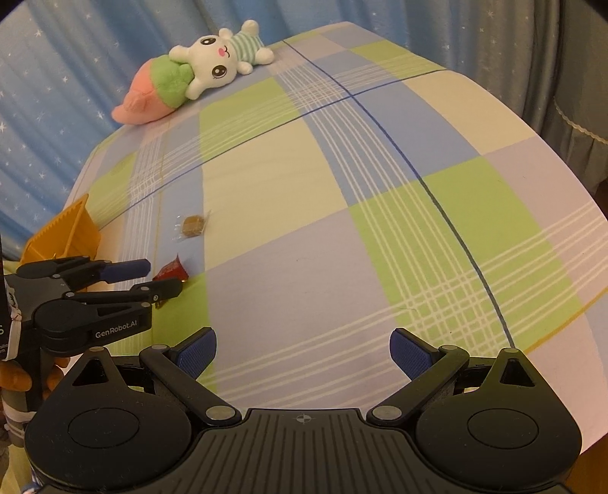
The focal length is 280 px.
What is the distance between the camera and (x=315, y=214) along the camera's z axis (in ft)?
0.83

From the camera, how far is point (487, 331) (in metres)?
0.16

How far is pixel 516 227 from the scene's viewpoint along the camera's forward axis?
7.28 inches

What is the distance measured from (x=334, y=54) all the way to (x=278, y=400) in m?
0.53

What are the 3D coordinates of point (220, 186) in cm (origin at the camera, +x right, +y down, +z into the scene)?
(-9.6, -9.0, 31.5)

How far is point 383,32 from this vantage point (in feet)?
2.07

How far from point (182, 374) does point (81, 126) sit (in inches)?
37.03

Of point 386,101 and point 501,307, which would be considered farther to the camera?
point 386,101

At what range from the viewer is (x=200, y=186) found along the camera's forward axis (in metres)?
0.33

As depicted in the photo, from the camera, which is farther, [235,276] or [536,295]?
[235,276]

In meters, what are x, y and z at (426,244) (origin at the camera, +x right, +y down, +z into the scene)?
(0.096, -0.014, 0.207)

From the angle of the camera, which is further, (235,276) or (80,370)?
(235,276)

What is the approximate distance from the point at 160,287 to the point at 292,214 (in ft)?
0.45

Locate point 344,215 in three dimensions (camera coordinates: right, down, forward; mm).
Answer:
(36, -41, 243)

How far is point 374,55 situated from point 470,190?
0.32m

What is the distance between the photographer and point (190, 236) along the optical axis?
0.29 metres

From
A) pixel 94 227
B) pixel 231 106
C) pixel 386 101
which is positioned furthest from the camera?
pixel 231 106

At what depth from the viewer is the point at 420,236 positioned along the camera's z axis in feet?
0.69

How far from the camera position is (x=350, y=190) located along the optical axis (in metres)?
0.25

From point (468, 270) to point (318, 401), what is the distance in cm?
14.3

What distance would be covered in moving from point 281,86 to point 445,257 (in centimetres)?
36.9

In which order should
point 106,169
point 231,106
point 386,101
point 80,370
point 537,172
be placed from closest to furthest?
point 80,370 → point 537,172 → point 386,101 → point 231,106 → point 106,169

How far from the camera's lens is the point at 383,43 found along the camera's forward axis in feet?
1.27
